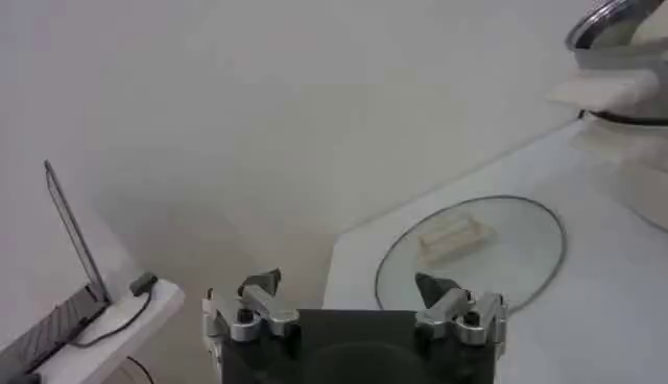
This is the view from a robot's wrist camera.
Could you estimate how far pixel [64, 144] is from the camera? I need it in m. ~0.825 metres
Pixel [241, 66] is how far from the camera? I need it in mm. ~693 millimetres
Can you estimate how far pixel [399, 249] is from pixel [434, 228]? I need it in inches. ~4.6 inches
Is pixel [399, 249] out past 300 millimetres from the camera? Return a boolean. true
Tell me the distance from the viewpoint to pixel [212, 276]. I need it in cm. ~95.9 centimetres
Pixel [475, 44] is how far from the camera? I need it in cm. ~61.9 centimetres
